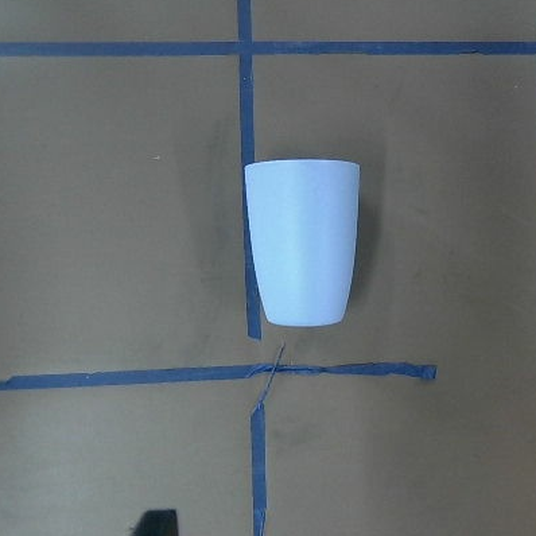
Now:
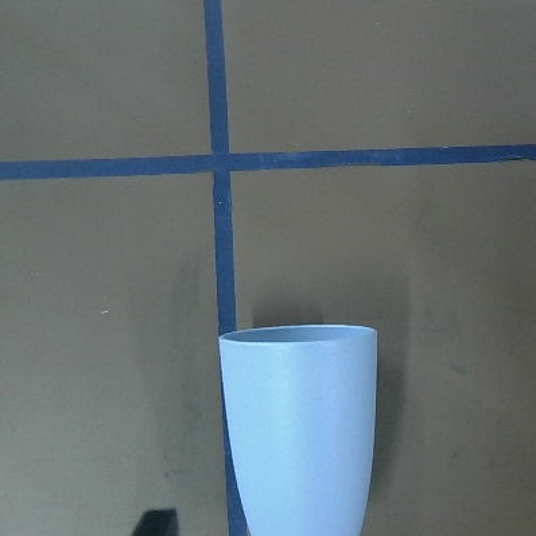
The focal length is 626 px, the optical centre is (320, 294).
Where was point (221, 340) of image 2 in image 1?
[246, 167]
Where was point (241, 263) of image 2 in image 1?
[259, 125]
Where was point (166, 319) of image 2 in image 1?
[202, 165]
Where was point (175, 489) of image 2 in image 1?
[208, 291]
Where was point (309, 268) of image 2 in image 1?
[310, 130]
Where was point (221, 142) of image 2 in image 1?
[245, 32]
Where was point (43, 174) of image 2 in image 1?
[112, 52]
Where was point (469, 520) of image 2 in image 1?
[426, 323]
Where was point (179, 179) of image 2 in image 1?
[214, 60]
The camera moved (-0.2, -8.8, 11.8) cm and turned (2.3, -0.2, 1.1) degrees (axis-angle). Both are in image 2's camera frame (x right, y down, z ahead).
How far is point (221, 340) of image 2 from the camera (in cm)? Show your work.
Match in image 1: (246, 167)
Lens distortion: small
Corrected for the turn = (246, 167) rotated by (-2.3, 0.2, -1.1) degrees = (247, 194)
Disparity in y = 194 − 340 = -146 px
Pixels from centre = 194 − 294 = -100 px
Depth = (focal length × move down − pixels from centre × move ahead) / disparity = (626 × (-8.8) − (-100) × 11.8) / (-146) = (-5508.8 − (-1180)) / (-146) = -4328.8 / (-146) = 29.6 cm
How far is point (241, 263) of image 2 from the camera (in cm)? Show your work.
Match in image 1: (259, 125)
Lens distortion: small
Corrected for the turn = (259, 125) rotated by (-2.3, 0.2, -1.1) degrees = (259, 153)
Disparity in y = 153 − 263 = -110 px
Pixels from centre = 153 − 294 = -141 px
Depth = (focal length × move down − pixels from centre × move ahead) / disparity = (626 × (-8.8) − (-141) × 11.8) / (-110) = (-5508.8 − (-1663.8)) / (-110) = -3845 / (-110) = 35.0 cm
